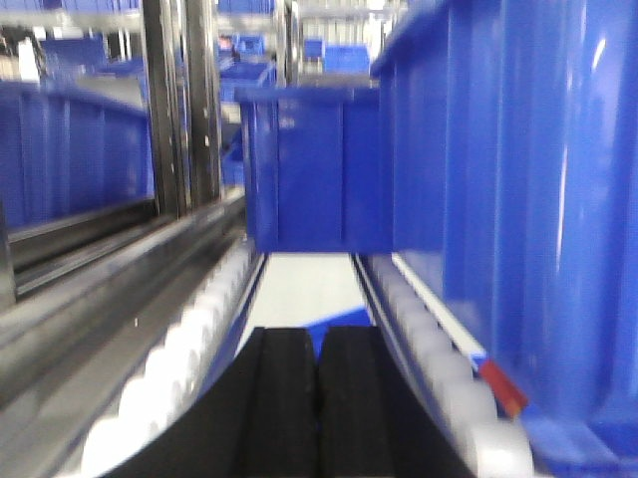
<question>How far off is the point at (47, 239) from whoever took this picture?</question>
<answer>545 mm.</answer>
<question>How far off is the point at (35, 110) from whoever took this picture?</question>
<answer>554 mm.</answer>
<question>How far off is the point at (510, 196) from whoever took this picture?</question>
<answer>196 mm.</answer>
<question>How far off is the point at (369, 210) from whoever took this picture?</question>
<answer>516 mm.</answer>
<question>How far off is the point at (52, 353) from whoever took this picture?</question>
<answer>325 mm.</answer>
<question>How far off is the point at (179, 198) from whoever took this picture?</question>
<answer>871 mm.</answer>
